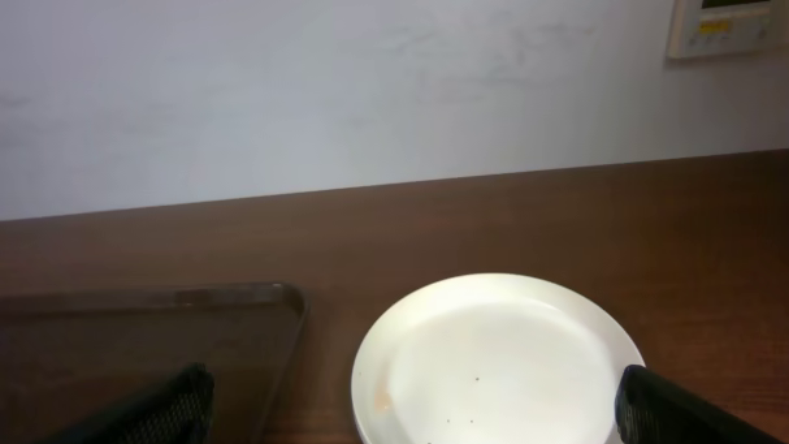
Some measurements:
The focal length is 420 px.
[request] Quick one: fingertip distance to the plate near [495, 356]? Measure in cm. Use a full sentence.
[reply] Measured at the fingertips, my distance to the plate is 22.6cm.
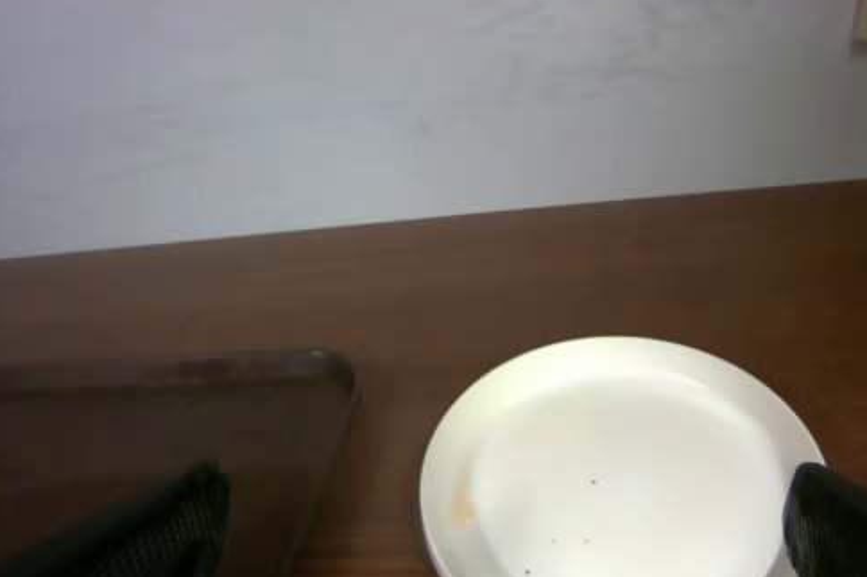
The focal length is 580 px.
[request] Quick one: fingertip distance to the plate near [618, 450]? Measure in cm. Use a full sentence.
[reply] Measured at the fingertips, my distance to the plate is 22.6cm.
